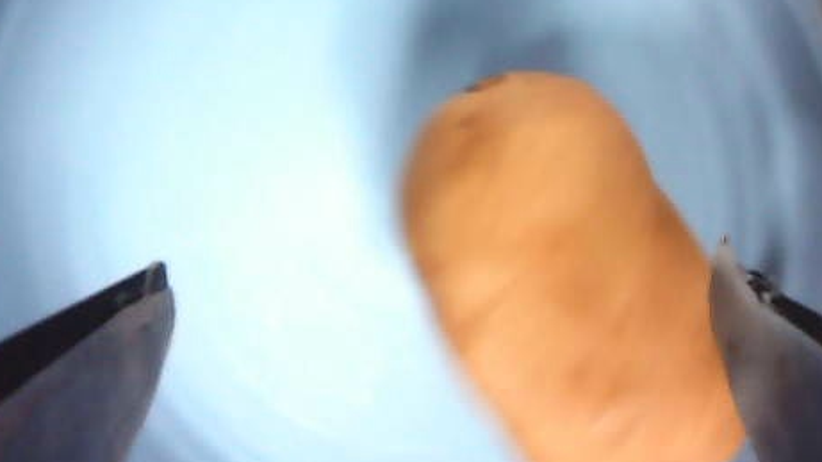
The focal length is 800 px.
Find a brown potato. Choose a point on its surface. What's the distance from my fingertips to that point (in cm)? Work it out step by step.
Where the fingertips would meet: pixel (444, 284), depth ≈ 13.4 cm
Brown potato: pixel (564, 270), depth ≈ 15.0 cm
Forward = object depth − fingertip depth = 15.0 − 13.4 = 1.6 cm
Right of the fingertips ≈ 2.2 cm
Down from the fingertips ≈ 0.0 cm
Total distance = √(forward² + right² + down²) = √(1.6² + 2.2² + 0.0²) = 2.7 cm
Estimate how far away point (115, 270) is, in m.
0.210
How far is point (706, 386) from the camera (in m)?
0.151
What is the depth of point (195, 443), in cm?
21.0
